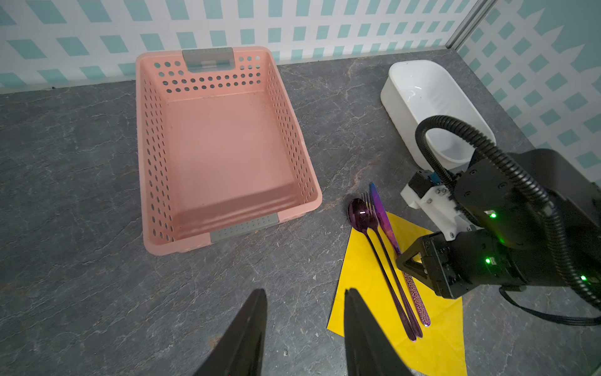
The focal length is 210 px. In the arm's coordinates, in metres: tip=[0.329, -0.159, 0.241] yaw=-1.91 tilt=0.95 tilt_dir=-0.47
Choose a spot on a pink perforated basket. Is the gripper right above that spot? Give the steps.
Pink perforated basket: at (228, 179)
Going straight down, the gripper lands at: (275, 298)
Offset right in the image ~ -0.086 m
Offset up in the image ~ 0.169 m
Image right, in the arm's axes = (cos(yaw), sin(yaw)) = (cos(-1.91), sin(-1.91)) = (-0.333, -0.943)
Image up, in the arm's axes = (-sin(yaw), cos(yaw)) = (0.943, -0.333)
Move = offset right * image right + offset up * image up = -0.086 * (-0.333, -0.943) + 0.169 * (0.943, -0.333) = (0.188, 0.025) m
Target = tip + move = (0.329, -0.159) + (0.188, 0.025) = (0.517, -0.134) m
Length of the move = sqrt(0.188**2 + 0.025**2) = 0.190 m
Lined up (within 0.02 m)? 0.190 >= 0.02, so no
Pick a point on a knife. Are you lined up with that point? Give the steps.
Knife: at (380, 212)
Going straight down, the gripper lands at: (275, 298)
Offset right in the image ~ 0.181 m
Offset up in the image ~ 0.127 m
Image right, in the arm's axes = (cos(yaw), sin(yaw)) = (cos(-1.91), sin(-1.91)) = (-0.333, -0.943)
Image up, in the arm's axes = (-sin(yaw), cos(yaw)) = (0.943, -0.333)
Move = offset right * image right + offset up * image up = 0.181 * (-0.333, -0.943) + 0.127 * (0.943, -0.333) = (0.059, -0.213) m
Target = tip + move = (0.329, -0.159) + (0.059, -0.213) = (0.388, -0.372) m
Length of the move = sqrt(0.059**2 + (-0.213)**2) = 0.221 m
Lined up (within 0.02 m)? 0.221 >= 0.02, so no
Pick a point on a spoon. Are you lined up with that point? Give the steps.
Spoon: at (357, 206)
Going straight down, the gripper lands at: (275, 298)
Offset right in the image ~ 0.131 m
Offset up in the image ~ 0.127 m
Image right, in the arm's axes = (cos(yaw), sin(yaw)) = (cos(-1.91), sin(-1.91)) = (-0.333, -0.943)
Image up, in the arm's axes = (-sin(yaw), cos(yaw)) = (0.943, -0.333)
Move = offset right * image right + offset up * image up = 0.131 * (-0.333, -0.943) + 0.127 * (0.943, -0.333) = (0.076, -0.166) m
Target = tip + move = (0.329, -0.159) + (0.076, -0.166) = (0.405, -0.325) m
Length of the move = sqrt(0.076**2 + (-0.166)**2) = 0.183 m
Lined up (within 0.02 m)? 0.183 >= 0.02, so no
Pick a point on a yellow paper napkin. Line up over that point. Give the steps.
Yellow paper napkin: at (435, 355)
Going straight down, the gripper lands at: (275, 298)
Offset right in the image ~ 0.235 m
Offset up in the image ~ -0.072 m
Image right, in the arm's axes = (cos(yaw), sin(yaw)) = (cos(-1.91), sin(-1.91)) = (-0.333, -0.943)
Image up, in the arm's axes = (-sin(yaw), cos(yaw)) = (0.943, -0.333)
Move = offset right * image right + offset up * image up = 0.235 * (-0.333, -0.943) + (-0.072) * (0.943, -0.333) = (-0.146, -0.198) m
Target = tip + move = (0.329, -0.159) + (-0.146, -0.198) = (0.183, -0.357) m
Length of the move = sqrt((-0.146)**2 + (-0.198)**2) = 0.246 m
Lined up before the move (within 0.02 m)? 0.246 >= 0.02, so no
